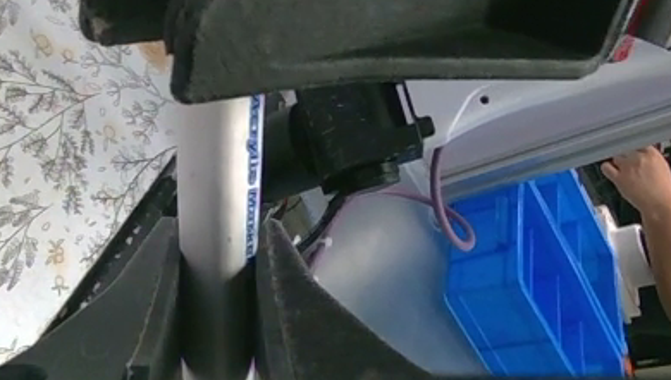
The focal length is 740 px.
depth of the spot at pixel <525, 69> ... 4.8 inches
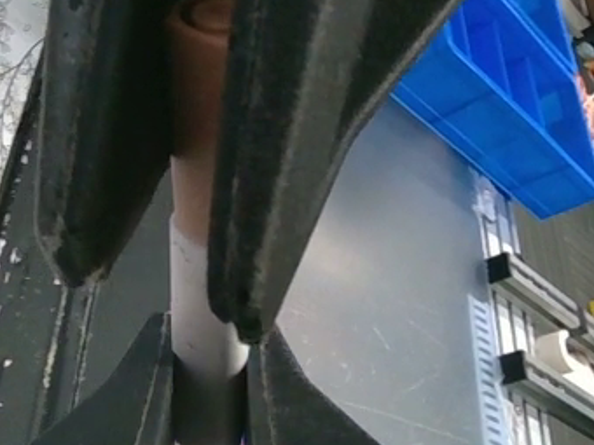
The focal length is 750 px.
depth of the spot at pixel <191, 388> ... 4.3 inches
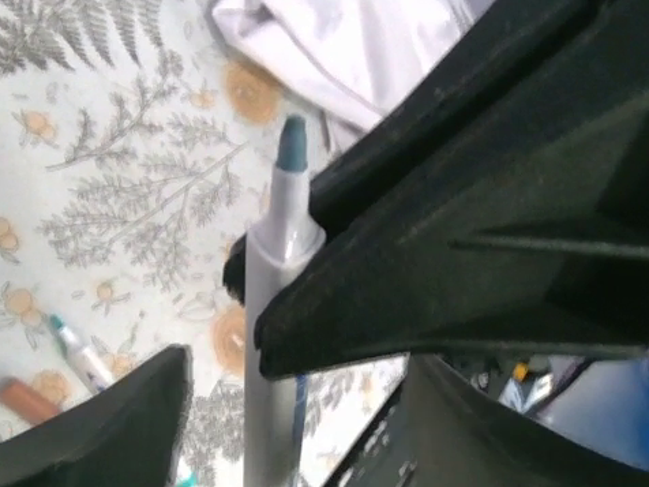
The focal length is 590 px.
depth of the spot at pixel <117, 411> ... 3.7 inches
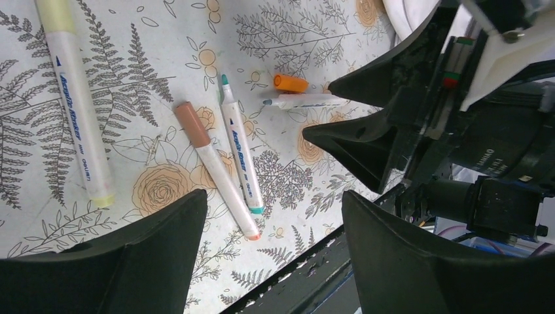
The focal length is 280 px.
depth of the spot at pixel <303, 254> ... 11.5 inches
